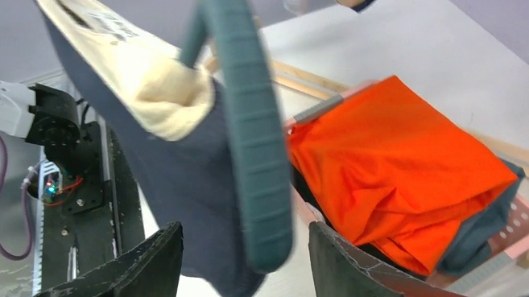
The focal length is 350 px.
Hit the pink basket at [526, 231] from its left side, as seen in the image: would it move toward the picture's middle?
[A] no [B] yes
[A]
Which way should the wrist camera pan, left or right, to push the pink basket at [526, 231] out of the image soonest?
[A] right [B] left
[B]
